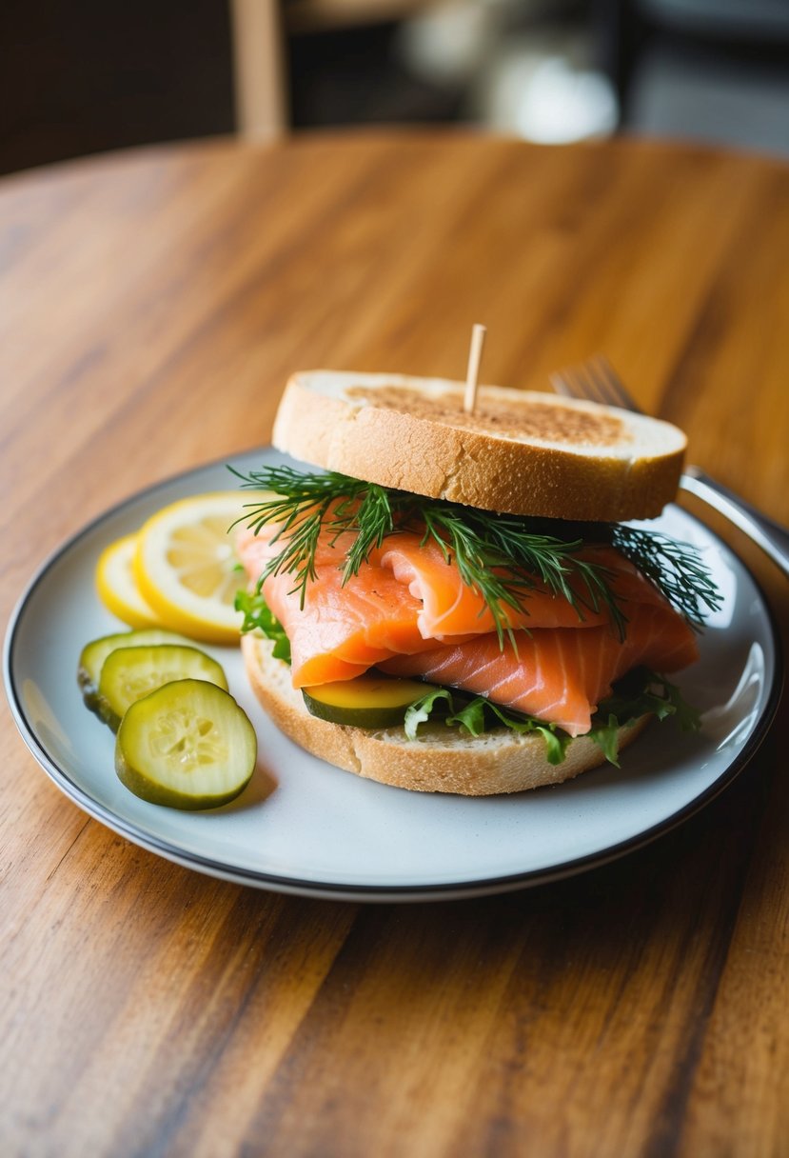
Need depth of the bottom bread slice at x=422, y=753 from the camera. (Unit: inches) 17.1 inches
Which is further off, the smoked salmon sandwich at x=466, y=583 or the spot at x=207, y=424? the spot at x=207, y=424
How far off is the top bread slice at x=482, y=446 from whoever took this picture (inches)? 17.5 inches
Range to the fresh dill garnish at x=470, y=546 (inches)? 17.7 inches
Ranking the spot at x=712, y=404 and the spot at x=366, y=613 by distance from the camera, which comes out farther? the spot at x=712, y=404
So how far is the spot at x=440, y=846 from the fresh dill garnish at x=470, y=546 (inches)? 3.1 inches
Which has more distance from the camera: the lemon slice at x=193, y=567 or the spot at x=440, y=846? the lemon slice at x=193, y=567
